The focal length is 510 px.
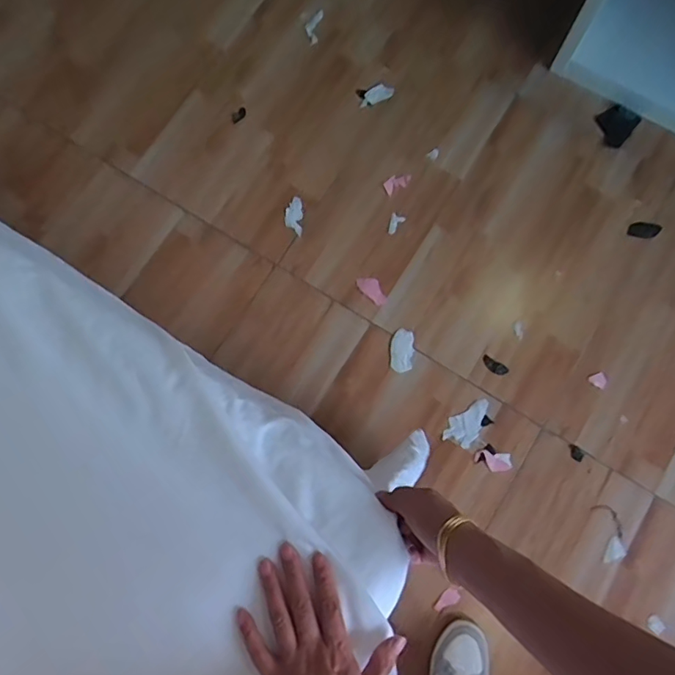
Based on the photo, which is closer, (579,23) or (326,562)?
(326,562)

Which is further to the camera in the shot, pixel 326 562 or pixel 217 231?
pixel 217 231

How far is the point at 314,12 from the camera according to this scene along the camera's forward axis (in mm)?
1493

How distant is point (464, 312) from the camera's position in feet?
3.605

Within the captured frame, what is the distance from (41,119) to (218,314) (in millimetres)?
722

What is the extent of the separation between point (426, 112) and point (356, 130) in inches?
9.37

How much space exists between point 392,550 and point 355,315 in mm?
654

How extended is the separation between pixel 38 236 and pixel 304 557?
3.364 ft

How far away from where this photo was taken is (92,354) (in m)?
0.476

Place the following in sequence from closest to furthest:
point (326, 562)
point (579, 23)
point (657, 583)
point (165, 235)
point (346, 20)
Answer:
point (326, 562)
point (657, 583)
point (165, 235)
point (346, 20)
point (579, 23)

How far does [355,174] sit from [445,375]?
1.784ft

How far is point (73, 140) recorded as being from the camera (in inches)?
49.60

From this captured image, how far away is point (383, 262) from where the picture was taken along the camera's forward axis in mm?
1140

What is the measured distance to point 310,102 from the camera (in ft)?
4.417

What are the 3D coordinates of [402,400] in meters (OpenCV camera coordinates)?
(0.130, 0.127, 1.025)

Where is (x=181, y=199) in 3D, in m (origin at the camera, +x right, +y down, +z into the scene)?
(-0.370, -0.327, 1.219)

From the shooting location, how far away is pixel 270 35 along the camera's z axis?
56.67 inches

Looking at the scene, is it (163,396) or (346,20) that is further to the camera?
(346,20)

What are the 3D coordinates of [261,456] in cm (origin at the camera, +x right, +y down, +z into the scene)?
(-6.7, 10.5, 45.0)

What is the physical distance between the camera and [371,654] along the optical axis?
16.42 inches

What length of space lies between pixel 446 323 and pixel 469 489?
34.2 centimetres

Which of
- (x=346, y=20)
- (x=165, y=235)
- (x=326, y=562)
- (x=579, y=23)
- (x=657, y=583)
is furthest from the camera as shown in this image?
(x=579, y=23)

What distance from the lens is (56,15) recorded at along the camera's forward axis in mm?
1431
